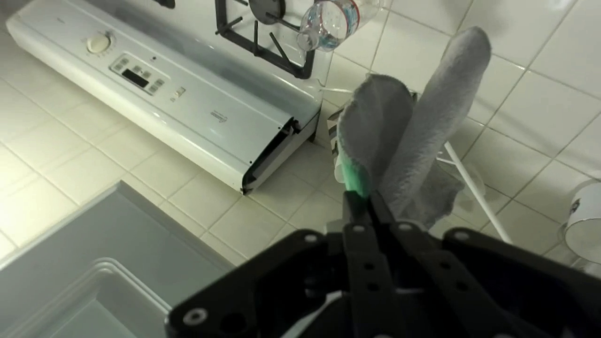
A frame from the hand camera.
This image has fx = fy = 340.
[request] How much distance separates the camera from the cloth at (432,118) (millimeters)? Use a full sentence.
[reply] In this image, the depth of the cloth at (432,118) is roughly 172 millimeters.
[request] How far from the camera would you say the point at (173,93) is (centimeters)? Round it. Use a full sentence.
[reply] Seen from the camera, the point at (173,93) lies at a depth of 74 centimeters.
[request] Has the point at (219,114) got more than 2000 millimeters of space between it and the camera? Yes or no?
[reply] No.
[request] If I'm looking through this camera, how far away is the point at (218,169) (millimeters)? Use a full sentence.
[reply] Measured from the camera, the point at (218,169) is 678 millimeters away.
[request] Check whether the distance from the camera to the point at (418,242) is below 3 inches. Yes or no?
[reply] No.
